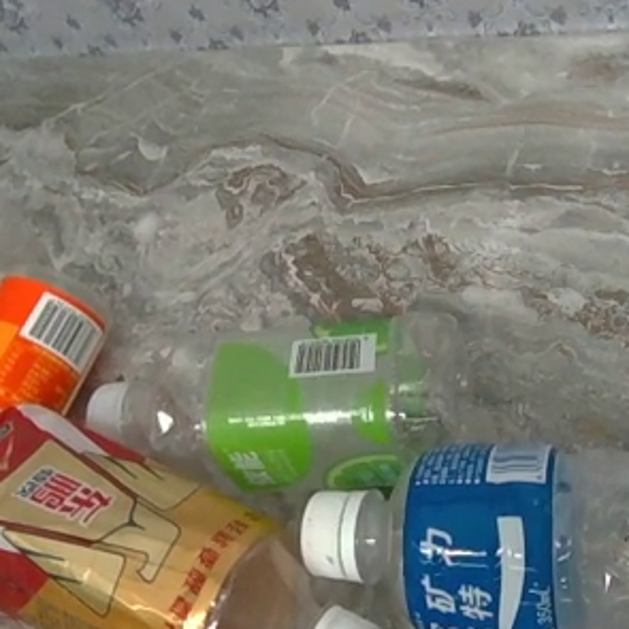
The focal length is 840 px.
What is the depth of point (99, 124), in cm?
57.4
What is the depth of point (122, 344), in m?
0.433
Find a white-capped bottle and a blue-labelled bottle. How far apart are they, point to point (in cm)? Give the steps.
White-capped bottle: at (305, 408), depth ≈ 30.8 cm
Blue-labelled bottle: at (538, 551), depth ≈ 24.6 cm
Gap across the image ≈ 7.8 cm
Depth gap = 30.8 − 24.6 = 6.2 cm
Distance = √(gap across the image² + depth gap²) = √(7.8² + 6.2²) = 10.0 cm
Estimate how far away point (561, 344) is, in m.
0.359
